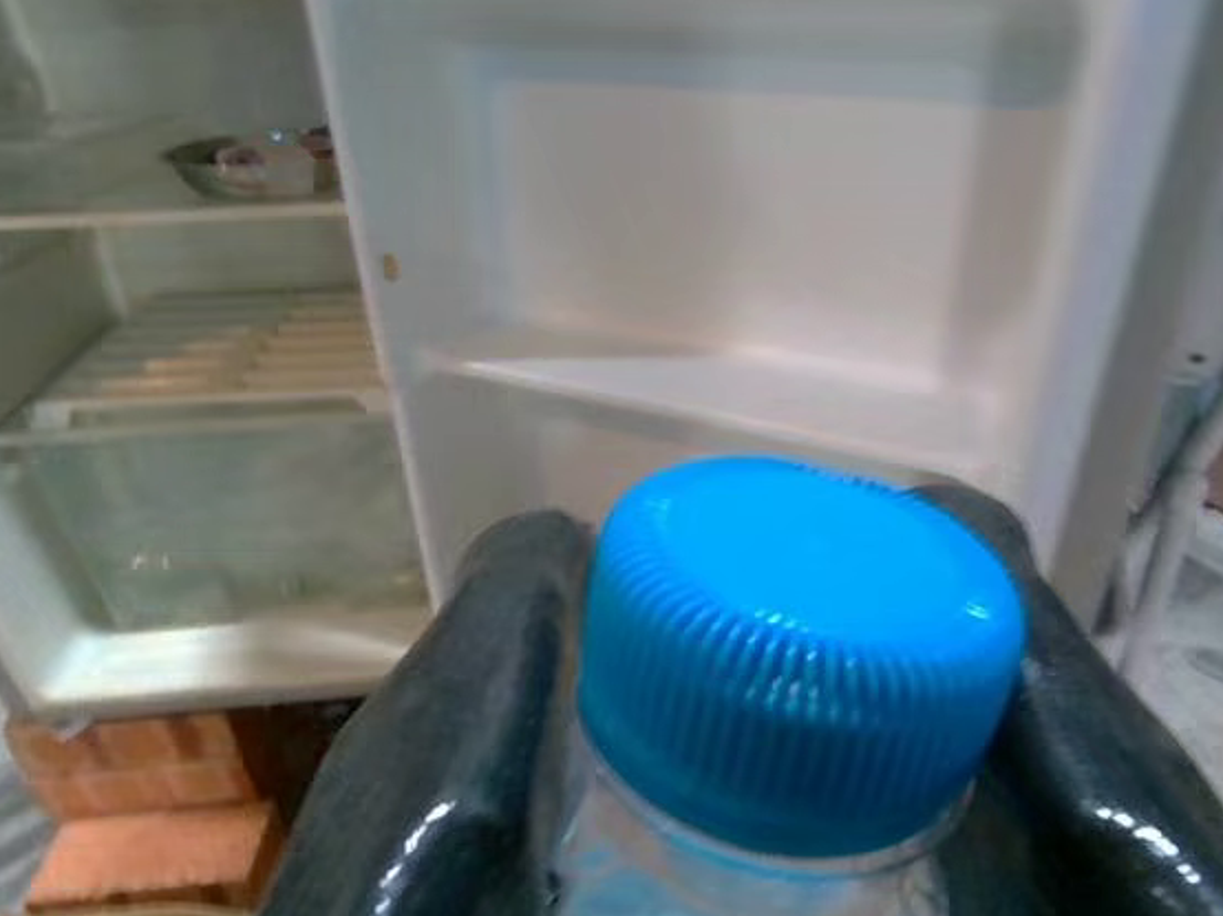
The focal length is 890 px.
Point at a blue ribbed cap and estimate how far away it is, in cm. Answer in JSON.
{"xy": [806, 636], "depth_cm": 5.8}
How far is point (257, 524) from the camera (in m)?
0.826
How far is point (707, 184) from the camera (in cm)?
44.0
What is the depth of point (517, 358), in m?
0.500
